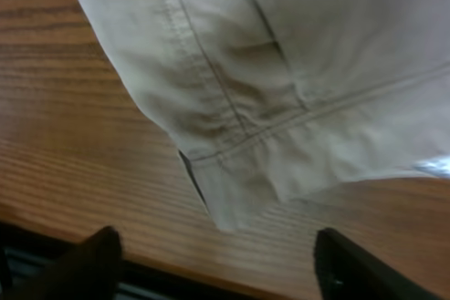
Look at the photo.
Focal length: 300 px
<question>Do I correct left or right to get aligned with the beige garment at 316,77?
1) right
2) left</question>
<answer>1</answer>
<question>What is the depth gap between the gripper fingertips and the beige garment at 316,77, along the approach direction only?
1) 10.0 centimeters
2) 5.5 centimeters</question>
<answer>2</answer>
